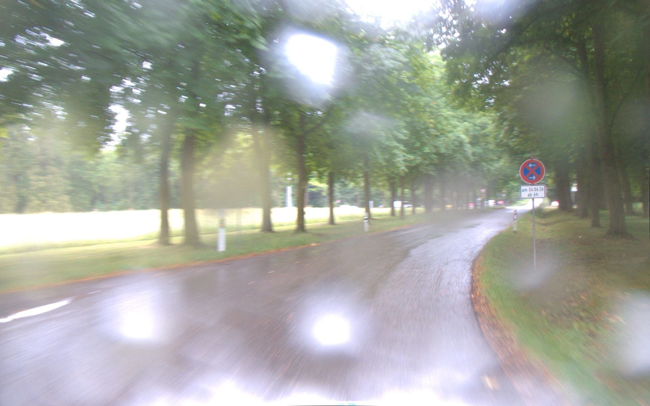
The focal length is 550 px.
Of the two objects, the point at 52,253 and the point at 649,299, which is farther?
the point at 52,253

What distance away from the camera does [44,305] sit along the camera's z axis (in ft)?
25.5

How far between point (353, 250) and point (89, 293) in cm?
826

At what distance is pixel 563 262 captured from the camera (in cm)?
1526

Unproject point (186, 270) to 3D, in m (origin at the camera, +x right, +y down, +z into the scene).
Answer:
(-3.02, 1.43, 11.47)

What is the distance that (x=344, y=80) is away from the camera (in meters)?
26.1

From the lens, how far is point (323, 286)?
958cm

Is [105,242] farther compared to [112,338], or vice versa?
[105,242]

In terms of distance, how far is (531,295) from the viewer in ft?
32.4

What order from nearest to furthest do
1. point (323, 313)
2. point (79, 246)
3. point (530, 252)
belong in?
point (323, 313) → point (530, 252) → point (79, 246)

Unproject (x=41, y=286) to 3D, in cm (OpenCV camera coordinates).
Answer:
(-501, 143, 947)

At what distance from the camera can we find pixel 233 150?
3650 centimetres

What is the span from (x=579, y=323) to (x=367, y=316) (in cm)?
337

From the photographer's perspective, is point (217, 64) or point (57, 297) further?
point (217, 64)

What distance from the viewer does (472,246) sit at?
17.4 meters

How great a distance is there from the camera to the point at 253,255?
1514 centimetres

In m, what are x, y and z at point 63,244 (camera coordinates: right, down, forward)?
(-12.80, 2.05, 26.18)

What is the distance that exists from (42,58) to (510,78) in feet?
57.1

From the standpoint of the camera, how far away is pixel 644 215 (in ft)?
136

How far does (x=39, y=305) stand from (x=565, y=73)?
21640mm

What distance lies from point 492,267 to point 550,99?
15.5 m

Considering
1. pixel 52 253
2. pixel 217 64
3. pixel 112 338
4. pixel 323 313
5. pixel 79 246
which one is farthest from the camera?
pixel 79 246

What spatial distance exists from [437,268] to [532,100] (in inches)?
689
